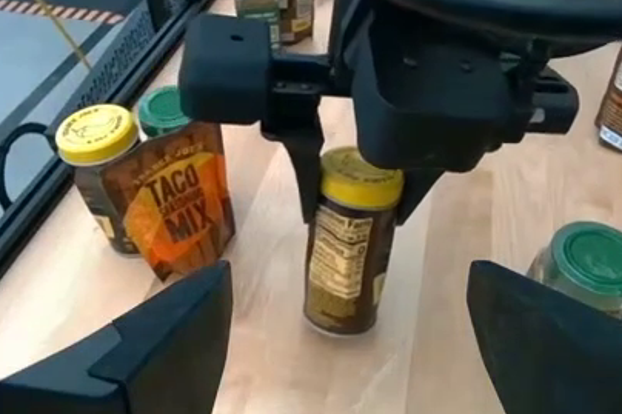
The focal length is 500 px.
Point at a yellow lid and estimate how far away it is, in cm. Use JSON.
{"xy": [362, 185], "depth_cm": 24.7}
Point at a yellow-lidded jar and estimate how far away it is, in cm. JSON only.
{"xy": [351, 228], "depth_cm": 26.3}
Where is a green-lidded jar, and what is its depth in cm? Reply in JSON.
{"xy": [591, 265], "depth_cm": 23.4}
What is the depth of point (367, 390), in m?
0.304
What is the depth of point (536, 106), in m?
0.225
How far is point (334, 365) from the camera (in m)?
0.315
